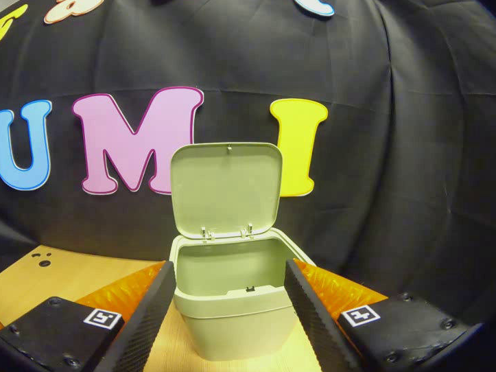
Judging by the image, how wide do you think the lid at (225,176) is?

around 18 centimetres

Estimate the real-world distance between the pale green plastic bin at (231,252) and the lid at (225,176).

around 18 centimetres

